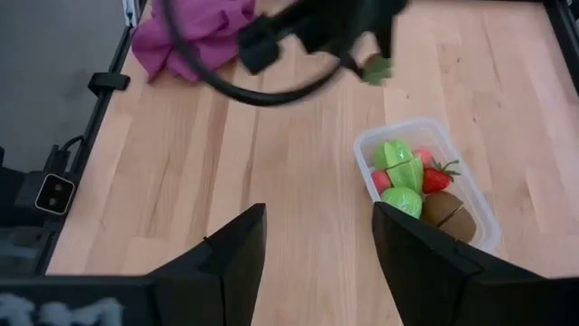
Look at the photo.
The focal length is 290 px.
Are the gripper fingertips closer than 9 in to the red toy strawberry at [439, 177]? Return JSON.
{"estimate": false}
